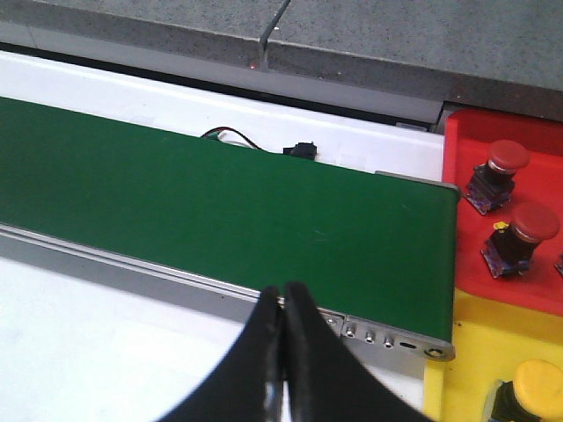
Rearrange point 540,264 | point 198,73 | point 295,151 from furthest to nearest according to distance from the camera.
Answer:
point 198,73, point 295,151, point 540,264

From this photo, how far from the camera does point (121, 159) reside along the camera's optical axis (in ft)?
1.392

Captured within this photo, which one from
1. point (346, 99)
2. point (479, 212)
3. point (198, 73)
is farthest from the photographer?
point (198, 73)

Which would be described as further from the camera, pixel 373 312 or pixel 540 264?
pixel 540 264

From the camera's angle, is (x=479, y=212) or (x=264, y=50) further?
(x=264, y=50)

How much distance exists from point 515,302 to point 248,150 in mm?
273

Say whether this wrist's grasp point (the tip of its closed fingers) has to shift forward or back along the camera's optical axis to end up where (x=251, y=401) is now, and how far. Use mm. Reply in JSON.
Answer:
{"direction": "back", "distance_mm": 52}

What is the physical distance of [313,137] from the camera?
0.546m

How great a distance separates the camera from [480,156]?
0.521m

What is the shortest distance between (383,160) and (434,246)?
0.604 feet

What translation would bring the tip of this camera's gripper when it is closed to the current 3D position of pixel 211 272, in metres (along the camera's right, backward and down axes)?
(-0.057, -0.229, 0.026)

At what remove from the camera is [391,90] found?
517 millimetres

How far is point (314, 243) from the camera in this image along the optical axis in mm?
363

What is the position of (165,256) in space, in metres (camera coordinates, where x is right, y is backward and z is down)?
(-0.092, -0.356, 0.045)

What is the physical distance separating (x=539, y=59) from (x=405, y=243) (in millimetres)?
295

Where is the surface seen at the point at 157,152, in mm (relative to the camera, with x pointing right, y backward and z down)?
(-120, -430, -48)

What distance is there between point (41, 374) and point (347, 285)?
0.871 feet

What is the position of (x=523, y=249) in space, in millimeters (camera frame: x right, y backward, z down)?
(211, -376, 42)

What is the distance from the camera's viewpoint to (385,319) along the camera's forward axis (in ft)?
1.048

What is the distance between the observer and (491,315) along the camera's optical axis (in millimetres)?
376

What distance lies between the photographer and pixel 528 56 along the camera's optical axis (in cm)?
48.9

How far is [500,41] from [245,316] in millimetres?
426

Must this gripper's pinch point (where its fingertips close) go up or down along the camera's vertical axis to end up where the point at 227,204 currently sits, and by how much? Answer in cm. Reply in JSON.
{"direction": "up", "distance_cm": 2.9}

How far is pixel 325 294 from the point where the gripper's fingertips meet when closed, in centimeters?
22.3

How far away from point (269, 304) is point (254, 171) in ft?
1.047

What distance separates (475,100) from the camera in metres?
0.491

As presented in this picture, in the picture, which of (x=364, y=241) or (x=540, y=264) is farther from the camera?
(x=540, y=264)
